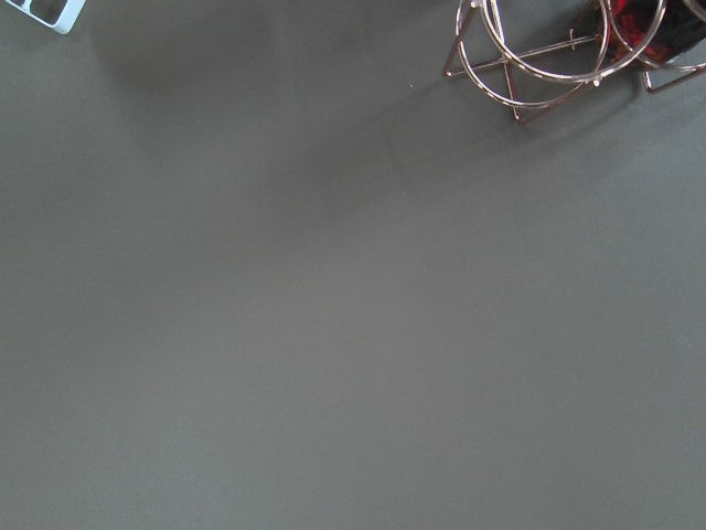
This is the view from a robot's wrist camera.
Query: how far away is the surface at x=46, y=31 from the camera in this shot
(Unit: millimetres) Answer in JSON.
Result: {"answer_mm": 350}
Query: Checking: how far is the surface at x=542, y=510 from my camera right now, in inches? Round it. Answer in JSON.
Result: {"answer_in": 15}
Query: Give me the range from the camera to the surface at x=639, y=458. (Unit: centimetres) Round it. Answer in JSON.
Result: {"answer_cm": 37}
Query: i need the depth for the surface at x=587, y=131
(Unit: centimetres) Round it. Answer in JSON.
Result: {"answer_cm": 35}
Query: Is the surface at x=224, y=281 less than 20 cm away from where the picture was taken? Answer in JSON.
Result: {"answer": false}
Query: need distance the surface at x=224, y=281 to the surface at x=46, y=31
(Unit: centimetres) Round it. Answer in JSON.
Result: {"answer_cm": 21}
